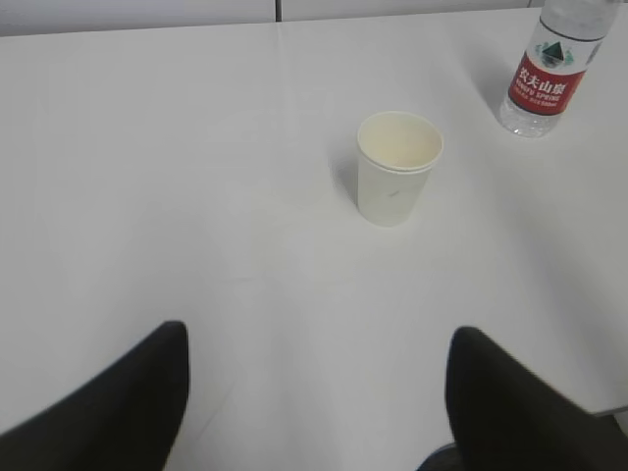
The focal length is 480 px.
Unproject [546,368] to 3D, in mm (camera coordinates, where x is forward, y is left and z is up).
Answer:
(361, -172, -111)

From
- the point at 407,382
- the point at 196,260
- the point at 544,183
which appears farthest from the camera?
the point at 544,183

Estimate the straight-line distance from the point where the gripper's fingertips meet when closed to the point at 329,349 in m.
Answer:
0.25

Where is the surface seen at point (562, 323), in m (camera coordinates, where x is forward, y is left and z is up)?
(0.387, -0.197, -0.082)

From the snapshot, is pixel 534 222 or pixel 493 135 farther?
pixel 493 135

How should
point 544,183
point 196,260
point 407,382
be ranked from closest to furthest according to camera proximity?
point 407,382 < point 196,260 < point 544,183

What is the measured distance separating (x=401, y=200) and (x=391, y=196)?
1.1cm

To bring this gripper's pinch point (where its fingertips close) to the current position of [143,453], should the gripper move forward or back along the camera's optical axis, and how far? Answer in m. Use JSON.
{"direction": "back", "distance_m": 0.028}

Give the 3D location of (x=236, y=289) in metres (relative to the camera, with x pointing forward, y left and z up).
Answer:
(0.396, 0.063, -0.058)

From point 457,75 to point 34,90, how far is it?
1.637 ft

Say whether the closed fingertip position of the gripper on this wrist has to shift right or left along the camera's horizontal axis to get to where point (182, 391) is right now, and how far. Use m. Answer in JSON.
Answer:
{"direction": "left", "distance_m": 0.033}

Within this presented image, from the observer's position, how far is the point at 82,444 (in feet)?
0.23

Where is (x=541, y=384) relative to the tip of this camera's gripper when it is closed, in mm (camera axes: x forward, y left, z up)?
(-29, -40, 1)

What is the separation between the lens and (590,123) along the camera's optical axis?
0.55 metres

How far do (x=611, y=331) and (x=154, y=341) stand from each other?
392 millimetres

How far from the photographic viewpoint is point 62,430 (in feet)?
0.24

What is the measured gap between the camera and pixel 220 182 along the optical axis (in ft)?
1.55

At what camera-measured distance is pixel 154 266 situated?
1.333 feet

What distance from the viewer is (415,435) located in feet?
1.08

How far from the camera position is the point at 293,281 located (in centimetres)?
40.3

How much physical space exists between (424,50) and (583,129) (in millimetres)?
219

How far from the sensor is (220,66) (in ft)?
1.96

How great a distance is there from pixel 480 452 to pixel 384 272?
31.3cm

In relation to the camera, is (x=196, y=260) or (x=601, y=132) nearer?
(x=196, y=260)

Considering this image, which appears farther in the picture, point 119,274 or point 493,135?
point 493,135

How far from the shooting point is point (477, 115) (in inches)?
21.88

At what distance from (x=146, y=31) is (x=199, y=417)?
1.671 feet
